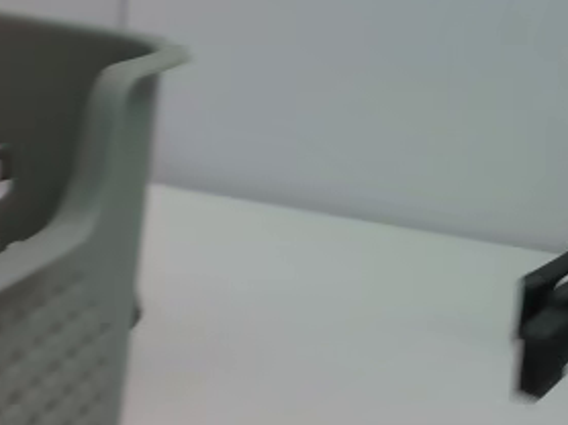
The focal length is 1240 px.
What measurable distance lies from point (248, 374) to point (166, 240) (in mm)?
224

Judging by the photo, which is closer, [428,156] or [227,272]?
[227,272]

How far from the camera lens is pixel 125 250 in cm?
35.3

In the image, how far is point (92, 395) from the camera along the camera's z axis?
34.9cm

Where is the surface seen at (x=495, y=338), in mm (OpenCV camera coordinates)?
(121, 72, 709)

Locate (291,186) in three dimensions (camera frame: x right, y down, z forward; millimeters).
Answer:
(5, -20, 967)

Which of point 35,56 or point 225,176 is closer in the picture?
point 35,56

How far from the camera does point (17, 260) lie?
0.919ft

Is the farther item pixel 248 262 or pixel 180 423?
pixel 248 262

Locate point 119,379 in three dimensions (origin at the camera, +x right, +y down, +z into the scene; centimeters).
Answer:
(-4.7, 4.8, 36.7)

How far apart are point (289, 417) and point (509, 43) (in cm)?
40.4

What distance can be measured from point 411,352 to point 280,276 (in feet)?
0.43

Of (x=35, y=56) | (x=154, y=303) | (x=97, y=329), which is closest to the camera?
(x=97, y=329)

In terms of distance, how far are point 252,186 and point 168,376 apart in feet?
1.21

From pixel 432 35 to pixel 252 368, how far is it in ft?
1.18

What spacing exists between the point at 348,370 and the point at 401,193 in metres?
0.31

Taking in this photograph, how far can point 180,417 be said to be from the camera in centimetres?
58.1

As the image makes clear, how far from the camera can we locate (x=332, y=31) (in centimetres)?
92.9

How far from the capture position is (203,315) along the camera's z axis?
27.89 inches

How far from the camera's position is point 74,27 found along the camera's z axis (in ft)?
1.28

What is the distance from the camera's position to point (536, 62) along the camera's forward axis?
0.88m

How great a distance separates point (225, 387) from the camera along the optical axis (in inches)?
24.20

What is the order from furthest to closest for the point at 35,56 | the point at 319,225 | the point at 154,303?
the point at 319,225 → the point at 154,303 → the point at 35,56
